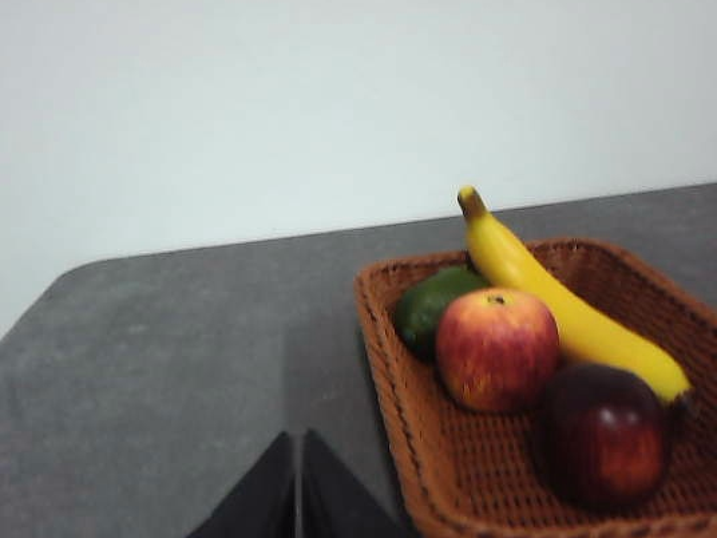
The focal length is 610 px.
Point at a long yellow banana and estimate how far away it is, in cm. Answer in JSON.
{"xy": [566, 312], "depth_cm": 37.8}
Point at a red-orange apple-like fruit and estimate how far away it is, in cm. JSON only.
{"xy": [496, 347], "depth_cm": 33.3}
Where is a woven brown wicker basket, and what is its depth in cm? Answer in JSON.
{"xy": [450, 510], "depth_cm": 23.3}
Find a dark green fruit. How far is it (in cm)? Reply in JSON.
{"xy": [430, 307], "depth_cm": 40.1}
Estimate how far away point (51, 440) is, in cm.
41.5
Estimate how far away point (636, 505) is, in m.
0.280
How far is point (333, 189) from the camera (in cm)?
72.6
